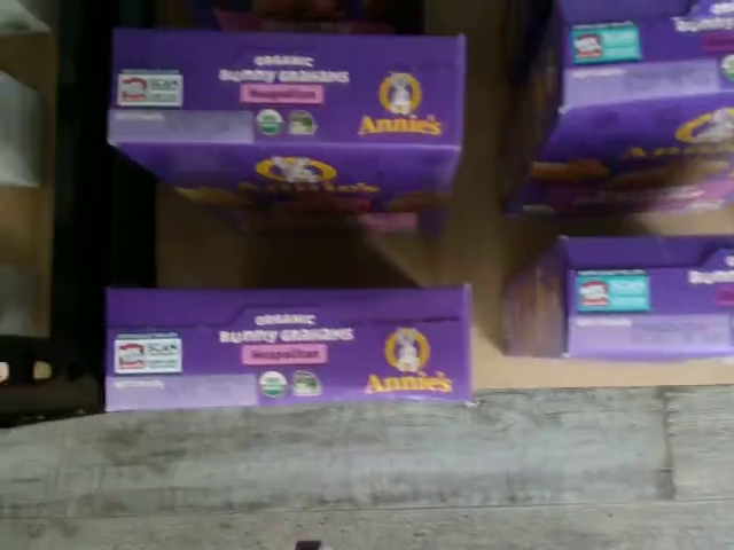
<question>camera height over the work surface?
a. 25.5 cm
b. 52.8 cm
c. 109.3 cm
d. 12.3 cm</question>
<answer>b</answer>
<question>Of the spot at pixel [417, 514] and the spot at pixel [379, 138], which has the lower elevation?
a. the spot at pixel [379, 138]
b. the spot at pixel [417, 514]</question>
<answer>b</answer>
